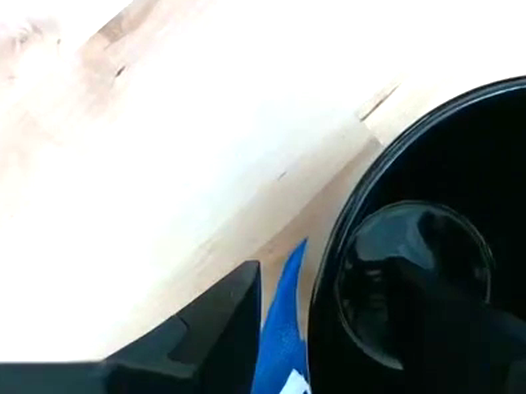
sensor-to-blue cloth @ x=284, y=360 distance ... 17.1 centimetres
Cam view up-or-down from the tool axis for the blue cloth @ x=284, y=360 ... down
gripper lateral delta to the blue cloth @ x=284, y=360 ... left by 0.9 centimetres
